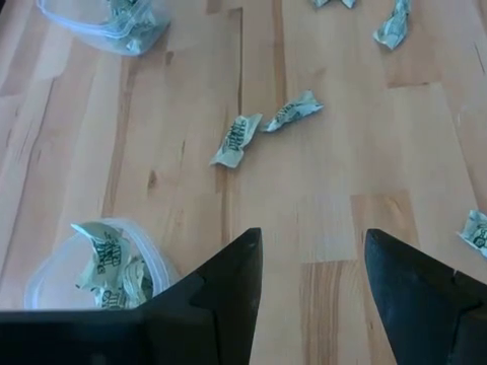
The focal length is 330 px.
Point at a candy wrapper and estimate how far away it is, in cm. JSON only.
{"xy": [305, 105], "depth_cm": 28.0}
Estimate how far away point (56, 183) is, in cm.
31.7
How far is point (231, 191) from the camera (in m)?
0.274
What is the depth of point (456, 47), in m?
0.283
